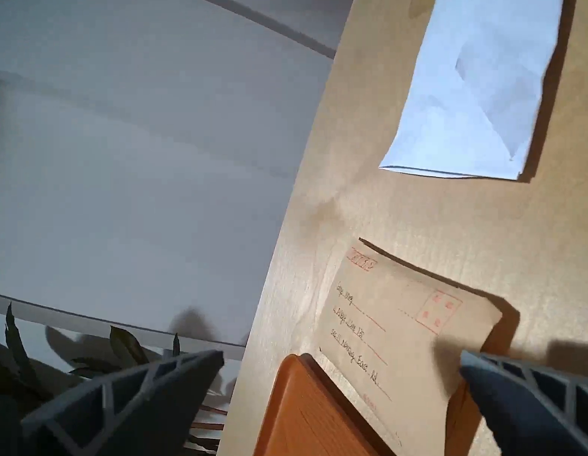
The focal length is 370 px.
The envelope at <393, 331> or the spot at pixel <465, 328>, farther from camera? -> envelope at <393, 331>
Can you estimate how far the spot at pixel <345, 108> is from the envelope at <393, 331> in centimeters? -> 31.7
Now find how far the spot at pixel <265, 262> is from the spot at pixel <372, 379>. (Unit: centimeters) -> 143.5
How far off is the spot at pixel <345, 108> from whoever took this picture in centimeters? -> 43.8
